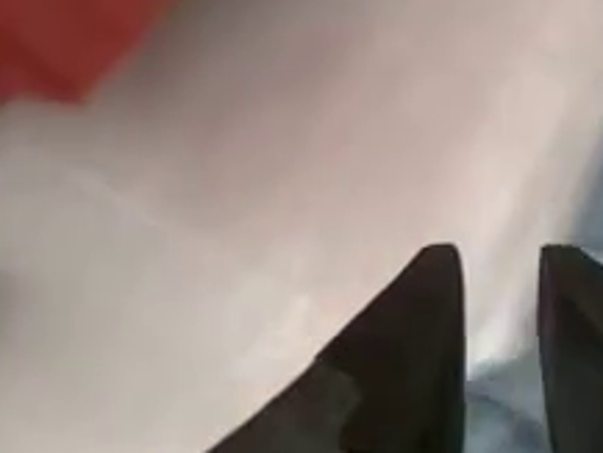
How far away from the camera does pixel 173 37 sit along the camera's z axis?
0.367 meters

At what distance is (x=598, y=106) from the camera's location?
11.67 inches

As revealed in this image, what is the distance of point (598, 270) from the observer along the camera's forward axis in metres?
0.095

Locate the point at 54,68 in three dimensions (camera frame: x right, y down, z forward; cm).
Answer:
(-7.9, -5.2, 30.0)

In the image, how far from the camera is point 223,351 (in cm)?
32.1

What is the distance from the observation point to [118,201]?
1.162 feet

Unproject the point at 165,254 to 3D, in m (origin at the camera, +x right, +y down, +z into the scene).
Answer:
(-0.048, 0.009, 0.340)

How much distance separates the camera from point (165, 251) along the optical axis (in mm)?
340

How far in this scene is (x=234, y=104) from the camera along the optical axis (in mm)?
347

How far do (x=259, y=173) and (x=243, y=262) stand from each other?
33 millimetres

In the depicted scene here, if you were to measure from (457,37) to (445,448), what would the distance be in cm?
26.2

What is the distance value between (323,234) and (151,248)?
6.7cm

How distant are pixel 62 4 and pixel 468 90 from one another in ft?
0.455

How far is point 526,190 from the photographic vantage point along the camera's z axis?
0.298 meters

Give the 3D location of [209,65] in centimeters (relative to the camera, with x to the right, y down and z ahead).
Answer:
(-3.5, -6.4, 35.6)

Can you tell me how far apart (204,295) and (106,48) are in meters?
0.093

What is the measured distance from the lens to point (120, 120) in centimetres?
36.5

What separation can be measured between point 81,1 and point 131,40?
30 millimetres
